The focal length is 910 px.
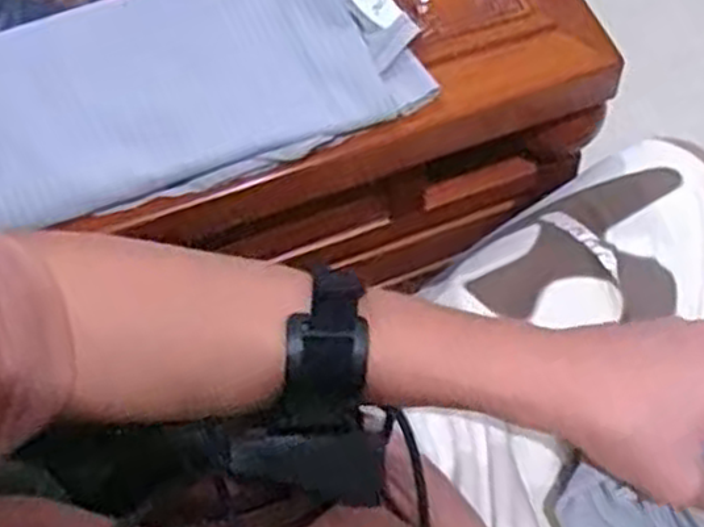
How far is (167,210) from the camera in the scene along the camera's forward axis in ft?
1.76

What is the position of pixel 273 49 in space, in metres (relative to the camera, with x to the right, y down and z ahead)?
(-0.045, -0.128, 0.549)

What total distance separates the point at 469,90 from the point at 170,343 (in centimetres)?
24.7

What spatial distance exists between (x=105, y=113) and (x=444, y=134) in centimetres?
19.5

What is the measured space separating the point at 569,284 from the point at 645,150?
15.3 centimetres

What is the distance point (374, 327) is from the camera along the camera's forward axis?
0.41 metres

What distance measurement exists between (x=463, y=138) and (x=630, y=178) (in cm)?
16.3

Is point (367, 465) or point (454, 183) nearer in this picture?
point (367, 465)

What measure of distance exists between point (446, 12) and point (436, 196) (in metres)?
0.15

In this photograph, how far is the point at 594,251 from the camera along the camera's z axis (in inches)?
22.79

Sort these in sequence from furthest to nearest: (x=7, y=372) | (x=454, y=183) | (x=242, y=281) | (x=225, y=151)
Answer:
1. (x=454, y=183)
2. (x=225, y=151)
3. (x=242, y=281)
4. (x=7, y=372)

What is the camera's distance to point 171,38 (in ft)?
1.84

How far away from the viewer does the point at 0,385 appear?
37.0 cm

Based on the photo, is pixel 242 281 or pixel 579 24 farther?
pixel 579 24

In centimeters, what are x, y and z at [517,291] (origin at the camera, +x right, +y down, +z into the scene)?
(10.6, 1.7, 57.3)

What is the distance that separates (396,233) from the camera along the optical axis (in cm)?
68.2

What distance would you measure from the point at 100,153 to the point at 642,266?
34.5cm

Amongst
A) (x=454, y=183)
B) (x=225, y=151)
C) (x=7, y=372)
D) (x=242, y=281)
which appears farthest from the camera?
(x=454, y=183)

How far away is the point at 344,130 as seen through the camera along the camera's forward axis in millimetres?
527

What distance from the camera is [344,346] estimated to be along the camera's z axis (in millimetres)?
412

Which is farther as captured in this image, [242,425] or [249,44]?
[249,44]

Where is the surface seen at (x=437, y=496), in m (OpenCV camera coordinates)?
(0.045, 0.119, 0.473)

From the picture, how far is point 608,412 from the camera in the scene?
1.356ft
